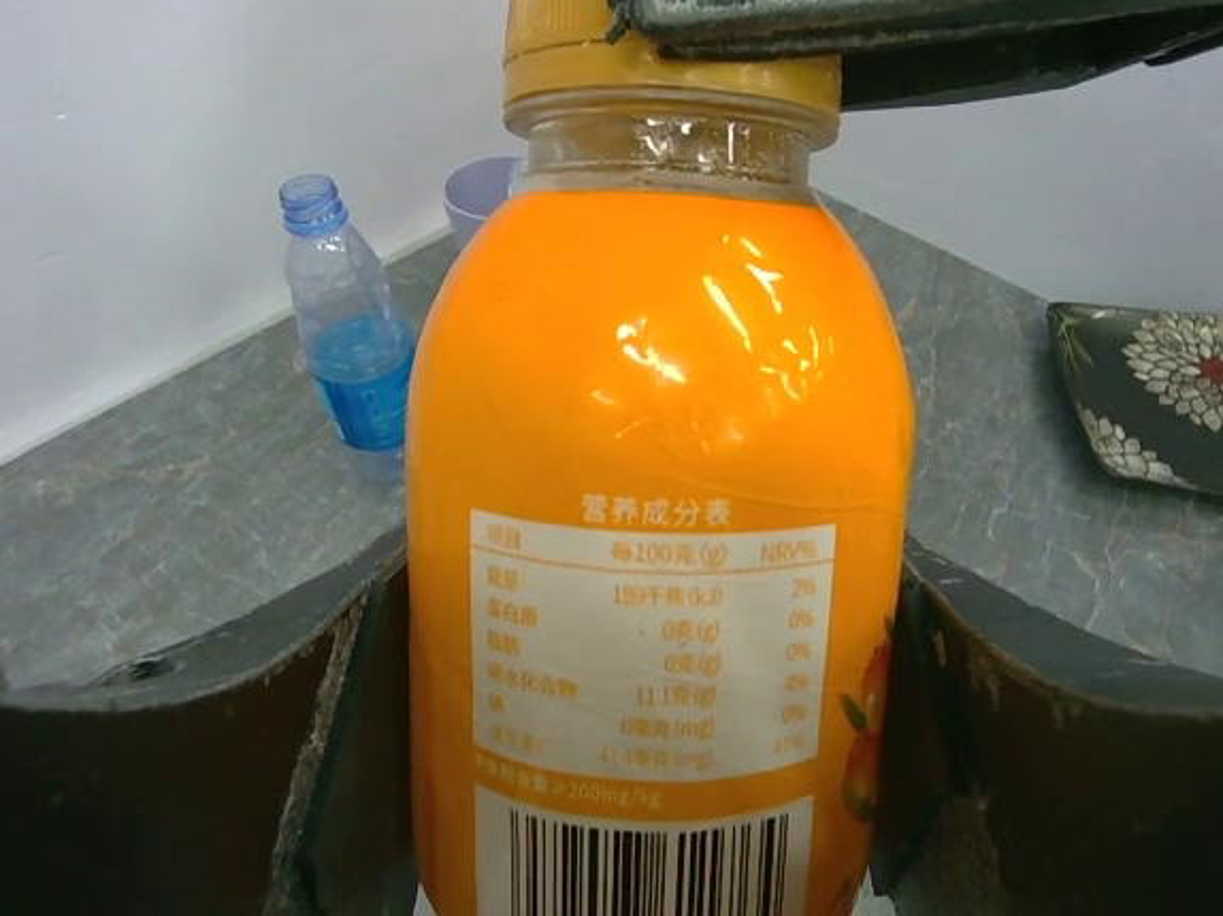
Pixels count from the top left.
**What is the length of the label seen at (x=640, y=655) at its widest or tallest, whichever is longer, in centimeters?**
3.6cm.

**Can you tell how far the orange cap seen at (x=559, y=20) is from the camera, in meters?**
0.087m.

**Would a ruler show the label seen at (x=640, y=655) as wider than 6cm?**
No.

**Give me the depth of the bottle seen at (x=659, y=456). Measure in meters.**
0.079m.

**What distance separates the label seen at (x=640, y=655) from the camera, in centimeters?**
8.1cm.

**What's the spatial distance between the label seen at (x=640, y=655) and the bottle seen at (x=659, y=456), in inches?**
0.8in.

